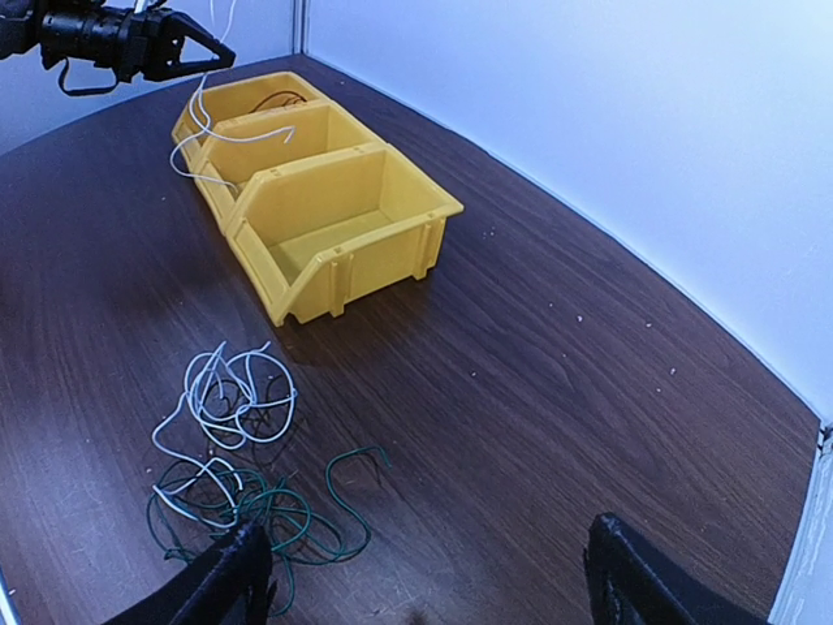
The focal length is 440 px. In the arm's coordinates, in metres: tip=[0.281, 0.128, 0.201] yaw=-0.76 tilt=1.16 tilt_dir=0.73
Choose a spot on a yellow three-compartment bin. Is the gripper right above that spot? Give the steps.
Yellow three-compartment bin: pixel (328, 218)
Where the gripper would land: (376, 604)
Offset right in the picture ≈ -0.070 m
Offset up in the picture ≈ 0.342 m
Picture right, in the arm's axes = (cos(yaw), sin(yaw)) = (cos(-0.76), sin(-0.76)) = (0.725, -0.689)
Picture up, in the arm's axes = (-sin(yaw), cos(yaw)) = (0.689, 0.725)
Move = offset right × picture right + offset up × picture up = -0.070 × (0.725, -0.689) + 0.342 × (0.689, 0.725) = (0.185, 0.296) m
New position = tip + move = (0.281, 0.128) + (0.185, 0.296) = (0.466, 0.424) m
Length of the move = √(0.185² + 0.296²) = 0.349 m
Lined up (within 0.02 m)? 0.349 ≥ 0.02, so no
